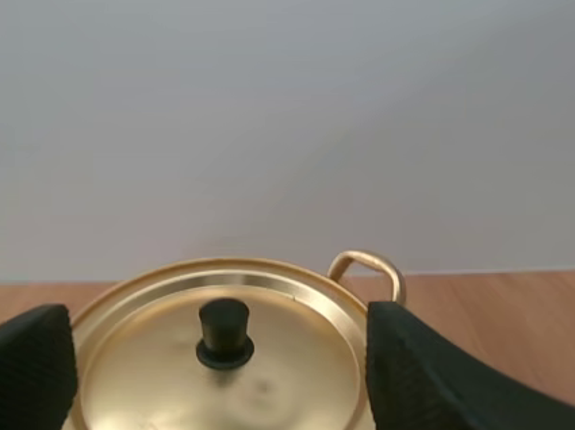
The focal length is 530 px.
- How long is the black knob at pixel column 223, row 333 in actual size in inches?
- About 1.3 inches
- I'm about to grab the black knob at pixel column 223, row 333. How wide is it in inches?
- About 0.8 inches
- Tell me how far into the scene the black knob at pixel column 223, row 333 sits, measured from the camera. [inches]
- About 9.2 inches
